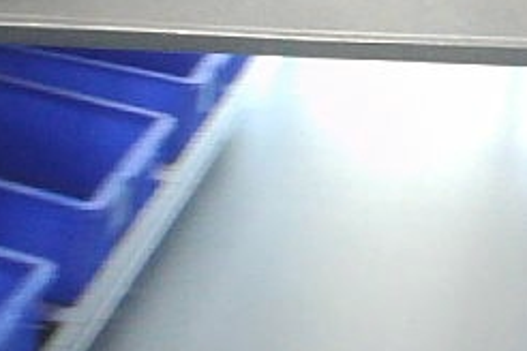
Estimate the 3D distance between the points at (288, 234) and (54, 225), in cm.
85.2
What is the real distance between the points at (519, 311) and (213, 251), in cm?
59.4
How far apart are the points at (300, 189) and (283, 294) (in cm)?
49.6
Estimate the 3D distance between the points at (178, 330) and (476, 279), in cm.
55.2
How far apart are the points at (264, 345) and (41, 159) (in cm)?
49.6
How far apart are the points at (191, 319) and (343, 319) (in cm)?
27.0
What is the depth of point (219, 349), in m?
1.816
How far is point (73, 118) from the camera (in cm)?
173.4
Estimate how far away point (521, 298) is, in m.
1.928
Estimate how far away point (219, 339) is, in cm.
186.0
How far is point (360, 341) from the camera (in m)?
1.828
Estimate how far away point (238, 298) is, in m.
1.971
